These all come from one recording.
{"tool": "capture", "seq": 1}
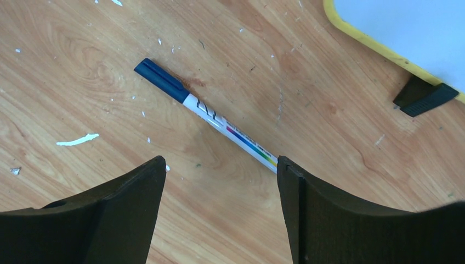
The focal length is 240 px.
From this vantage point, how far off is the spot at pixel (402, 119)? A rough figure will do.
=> 19 centimetres
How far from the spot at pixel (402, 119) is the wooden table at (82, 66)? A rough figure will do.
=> 25 centimetres
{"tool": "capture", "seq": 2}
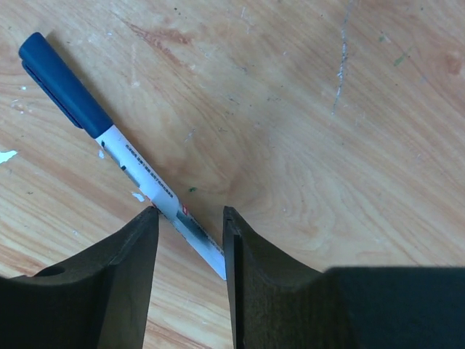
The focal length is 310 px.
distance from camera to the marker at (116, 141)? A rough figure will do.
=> 13 centimetres
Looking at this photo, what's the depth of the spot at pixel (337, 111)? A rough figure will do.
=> 13 centimetres
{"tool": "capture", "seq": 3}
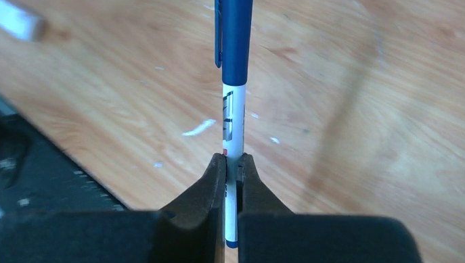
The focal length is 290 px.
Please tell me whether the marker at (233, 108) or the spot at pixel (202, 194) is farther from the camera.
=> The marker at (233, 108)
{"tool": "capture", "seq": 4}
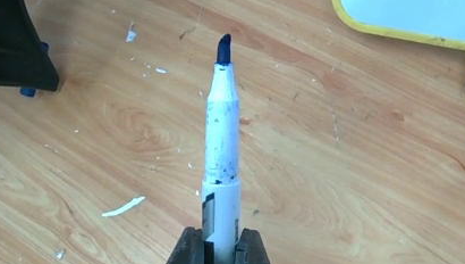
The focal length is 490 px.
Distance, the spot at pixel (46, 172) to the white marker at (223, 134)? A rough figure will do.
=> 29 centimetres
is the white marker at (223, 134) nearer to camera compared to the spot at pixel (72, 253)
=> Yes
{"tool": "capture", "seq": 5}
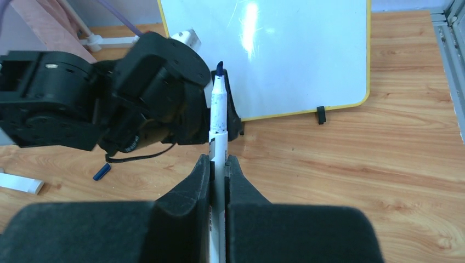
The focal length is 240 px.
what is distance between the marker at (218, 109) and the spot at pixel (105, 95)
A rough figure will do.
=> 15 centimetres
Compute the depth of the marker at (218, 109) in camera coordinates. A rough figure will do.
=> 12 centimetres
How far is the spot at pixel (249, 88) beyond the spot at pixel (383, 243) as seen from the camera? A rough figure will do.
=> 12 centimetres
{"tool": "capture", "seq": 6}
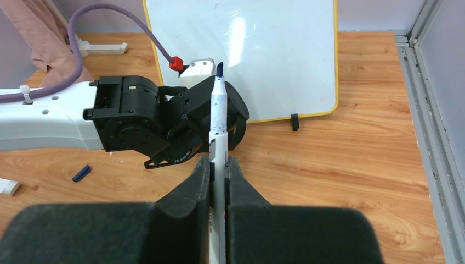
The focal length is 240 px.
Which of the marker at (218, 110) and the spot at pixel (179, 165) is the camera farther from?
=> The spot at pixel (179, 165)
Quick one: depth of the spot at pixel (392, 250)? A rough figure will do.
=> 34 centimetres
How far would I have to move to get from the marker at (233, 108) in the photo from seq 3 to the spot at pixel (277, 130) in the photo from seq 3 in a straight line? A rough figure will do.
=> 11 centimetres
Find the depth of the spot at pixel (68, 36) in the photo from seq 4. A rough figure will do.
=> 41 centimetres
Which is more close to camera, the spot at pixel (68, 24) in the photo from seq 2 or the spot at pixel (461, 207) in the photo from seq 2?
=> The spot at pixel (68, 24) in the photo from seq 2
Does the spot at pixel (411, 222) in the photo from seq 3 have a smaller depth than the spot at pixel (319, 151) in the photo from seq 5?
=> Yes
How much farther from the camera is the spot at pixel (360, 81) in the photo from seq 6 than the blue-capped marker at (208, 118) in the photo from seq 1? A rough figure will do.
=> 37 centimetres
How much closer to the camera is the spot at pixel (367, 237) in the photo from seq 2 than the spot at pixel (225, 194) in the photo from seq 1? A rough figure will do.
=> 4 centimetres
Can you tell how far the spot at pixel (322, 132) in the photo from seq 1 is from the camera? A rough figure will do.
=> 19 centimetres
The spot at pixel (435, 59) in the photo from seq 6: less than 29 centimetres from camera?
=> No
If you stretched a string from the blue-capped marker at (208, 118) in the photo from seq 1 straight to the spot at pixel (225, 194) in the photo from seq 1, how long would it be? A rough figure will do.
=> 7 centimetres
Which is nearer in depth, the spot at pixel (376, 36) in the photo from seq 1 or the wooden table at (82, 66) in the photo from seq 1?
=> The spot at pixel (376, 36) in the photo from seq 1
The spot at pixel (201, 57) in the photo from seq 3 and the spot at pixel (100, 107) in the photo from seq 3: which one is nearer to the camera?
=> The spot at pixel (201, 57) in the photo from seq 3
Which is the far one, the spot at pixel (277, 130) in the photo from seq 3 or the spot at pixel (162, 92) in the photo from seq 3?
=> The spot at pixel (162, 92) in the photo from seq 3
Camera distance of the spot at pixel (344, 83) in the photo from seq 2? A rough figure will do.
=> 13 centimetres
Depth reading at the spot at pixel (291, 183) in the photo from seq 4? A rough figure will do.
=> 33 centimetres
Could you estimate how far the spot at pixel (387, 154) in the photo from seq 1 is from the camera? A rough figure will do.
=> 20 centimetres
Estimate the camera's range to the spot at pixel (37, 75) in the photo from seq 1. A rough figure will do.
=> 17 centimetres
